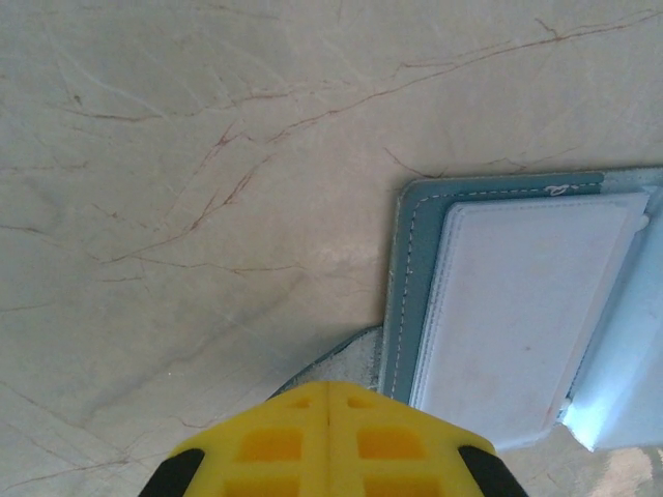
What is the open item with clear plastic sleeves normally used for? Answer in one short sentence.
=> It is normally used for keeping cards together and protected.
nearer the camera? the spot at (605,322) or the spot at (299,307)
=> the spot at (299,307)
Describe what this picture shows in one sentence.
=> A gripper is above a veined, stone-like surface where an open card holder with plastic sleeves lies at the right.
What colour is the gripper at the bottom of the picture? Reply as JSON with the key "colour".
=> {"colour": "yellow"}
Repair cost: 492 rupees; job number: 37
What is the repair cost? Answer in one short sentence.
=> The repair cost is 492 rupees.
